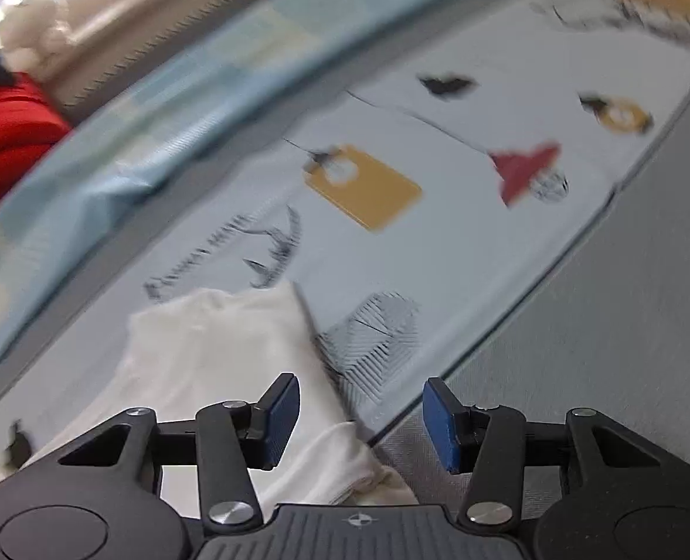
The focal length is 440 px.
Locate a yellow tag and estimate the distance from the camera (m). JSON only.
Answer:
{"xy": [366, 186], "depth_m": 0.375}

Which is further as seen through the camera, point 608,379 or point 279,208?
point 279,208

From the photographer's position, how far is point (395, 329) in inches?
11.24

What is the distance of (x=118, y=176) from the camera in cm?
49.2

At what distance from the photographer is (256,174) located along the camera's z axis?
1.450ft

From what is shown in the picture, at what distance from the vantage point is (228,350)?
0.318 metres

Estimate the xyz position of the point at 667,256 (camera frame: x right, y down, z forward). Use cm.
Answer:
(22.0, -1.7, 24.2)

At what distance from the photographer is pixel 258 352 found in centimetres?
30.4

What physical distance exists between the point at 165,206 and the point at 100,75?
75.9 centimetres

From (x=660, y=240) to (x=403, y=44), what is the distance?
0.413 metres

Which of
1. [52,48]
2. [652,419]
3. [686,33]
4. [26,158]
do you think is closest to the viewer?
[652,419]

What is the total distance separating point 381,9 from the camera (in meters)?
0.577

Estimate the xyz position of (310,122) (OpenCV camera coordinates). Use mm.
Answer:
(-38, -174, 464)

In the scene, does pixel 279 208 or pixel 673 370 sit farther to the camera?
pixel 279 208

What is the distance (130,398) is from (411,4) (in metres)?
0.628

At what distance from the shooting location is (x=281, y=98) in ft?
1.720

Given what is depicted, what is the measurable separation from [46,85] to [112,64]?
0.187 m

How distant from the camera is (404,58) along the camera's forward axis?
49.1 cm
